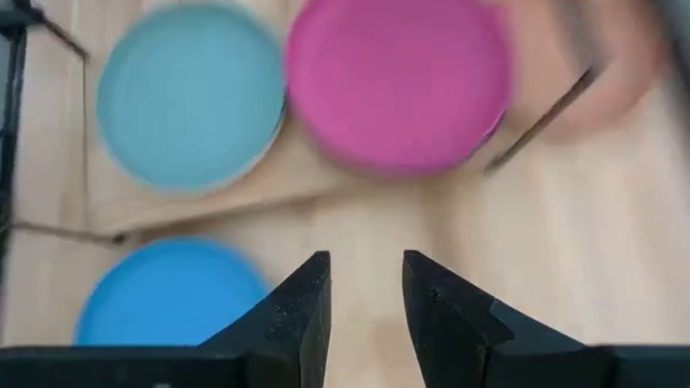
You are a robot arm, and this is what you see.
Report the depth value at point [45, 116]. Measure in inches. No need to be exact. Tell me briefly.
Judging by eye, point [45, 116] is 17 inches from the camera.
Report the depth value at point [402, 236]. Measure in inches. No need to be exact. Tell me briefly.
Judging by eye, point [402, 236] is 15 inches from the camera.
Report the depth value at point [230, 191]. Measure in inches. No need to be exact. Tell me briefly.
Judging by eye, point [230, 191] is 14 inches from the camera.
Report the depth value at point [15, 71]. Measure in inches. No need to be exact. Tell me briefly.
Judging by eye, point [15, 71] is 18 inches from the camera.
